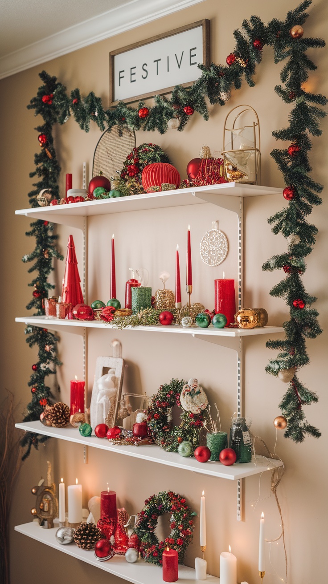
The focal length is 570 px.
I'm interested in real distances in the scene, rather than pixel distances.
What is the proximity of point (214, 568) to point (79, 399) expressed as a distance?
2.99 ft

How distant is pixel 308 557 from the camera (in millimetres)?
1873

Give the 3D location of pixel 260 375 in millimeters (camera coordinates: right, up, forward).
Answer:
(341, -296, 2018)

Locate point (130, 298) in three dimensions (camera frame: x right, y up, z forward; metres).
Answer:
(-0.13, -0.02, 2.30)

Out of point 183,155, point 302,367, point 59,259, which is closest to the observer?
point 302,367

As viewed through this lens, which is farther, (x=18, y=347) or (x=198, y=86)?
(x=18, y=347)

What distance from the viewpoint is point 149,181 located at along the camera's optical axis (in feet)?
7.03

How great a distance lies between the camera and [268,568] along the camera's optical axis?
6.46ft

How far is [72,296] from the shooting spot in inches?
99.9

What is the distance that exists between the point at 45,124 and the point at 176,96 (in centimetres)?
87

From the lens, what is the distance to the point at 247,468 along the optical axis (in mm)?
1872

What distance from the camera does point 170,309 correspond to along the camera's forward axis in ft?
7.08

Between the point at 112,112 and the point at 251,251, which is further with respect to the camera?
the point at 112,112

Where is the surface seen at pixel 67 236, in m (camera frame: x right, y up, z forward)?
(-0.47, 0.27, 2.77)

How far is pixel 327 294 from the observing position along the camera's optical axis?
6.03 ft

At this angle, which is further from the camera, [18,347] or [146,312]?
[18,347]

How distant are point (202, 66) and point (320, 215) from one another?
72 centimetres

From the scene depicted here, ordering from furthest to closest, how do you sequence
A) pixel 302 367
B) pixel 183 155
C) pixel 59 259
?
pixel 59 259
pixel 183 155
pixel 302 367

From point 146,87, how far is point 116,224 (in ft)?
1.93

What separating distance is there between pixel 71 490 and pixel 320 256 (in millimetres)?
1526

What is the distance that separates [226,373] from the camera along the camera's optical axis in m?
2.11

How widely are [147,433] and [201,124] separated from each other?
4.00ft

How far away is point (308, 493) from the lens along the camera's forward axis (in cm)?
188
